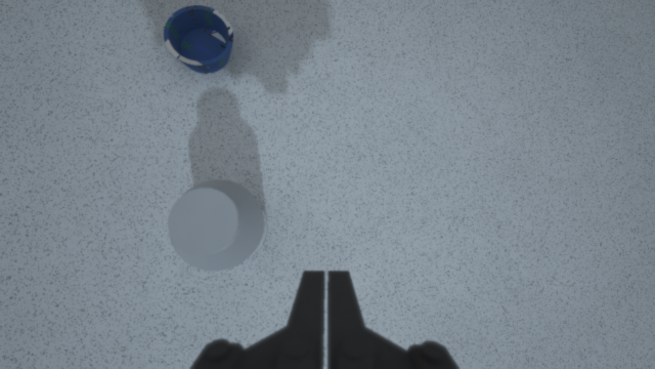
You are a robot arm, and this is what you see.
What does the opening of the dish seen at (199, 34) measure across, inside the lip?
About 4.5 cm.

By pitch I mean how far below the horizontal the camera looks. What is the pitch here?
About 76°.

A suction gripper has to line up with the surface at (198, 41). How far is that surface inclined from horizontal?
About 0°.

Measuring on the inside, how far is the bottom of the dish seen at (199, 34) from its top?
About 1.7 cm.

